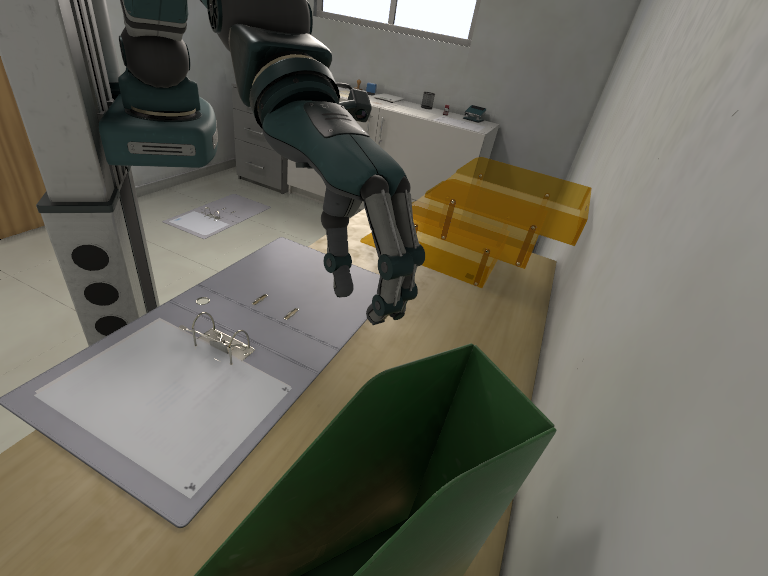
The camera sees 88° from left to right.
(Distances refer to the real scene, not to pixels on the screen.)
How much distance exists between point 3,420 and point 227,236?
1.436 m

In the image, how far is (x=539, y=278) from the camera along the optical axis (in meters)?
1.100

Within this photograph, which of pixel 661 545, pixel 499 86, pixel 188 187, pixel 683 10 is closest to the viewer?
pixel 661 545

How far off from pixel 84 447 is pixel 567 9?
2.920m

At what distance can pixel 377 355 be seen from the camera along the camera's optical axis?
755 millimetres

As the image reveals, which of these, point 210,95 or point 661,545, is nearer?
point 661,545

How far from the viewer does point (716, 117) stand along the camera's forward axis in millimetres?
370

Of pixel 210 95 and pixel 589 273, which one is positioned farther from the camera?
pixel 210 95

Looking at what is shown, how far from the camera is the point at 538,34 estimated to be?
2.399m

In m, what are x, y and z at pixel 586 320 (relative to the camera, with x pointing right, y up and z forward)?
(0.286, -0.046, 0.561)

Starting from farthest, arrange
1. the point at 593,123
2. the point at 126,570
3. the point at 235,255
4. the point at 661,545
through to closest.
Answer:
the point at 235,255 → the point at 593,123 → the point at 126,570 → the point at 661,545

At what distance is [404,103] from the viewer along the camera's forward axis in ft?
9.177

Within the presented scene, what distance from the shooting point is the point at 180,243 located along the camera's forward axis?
235.3cm

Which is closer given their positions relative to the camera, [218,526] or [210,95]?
[218,526]

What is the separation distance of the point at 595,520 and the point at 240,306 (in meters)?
0.694

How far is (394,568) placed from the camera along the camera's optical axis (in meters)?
0.277

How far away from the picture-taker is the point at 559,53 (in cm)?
239.9

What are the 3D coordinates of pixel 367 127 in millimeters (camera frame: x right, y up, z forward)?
(-108, 1047, 2590)

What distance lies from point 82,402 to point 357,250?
2.204 ft

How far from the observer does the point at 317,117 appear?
0.263 metres

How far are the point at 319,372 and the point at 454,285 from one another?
451 millimetres

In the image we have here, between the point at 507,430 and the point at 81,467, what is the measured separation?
53.3cm

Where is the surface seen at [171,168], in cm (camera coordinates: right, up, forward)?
(-156.2, 87.8, 291.8)
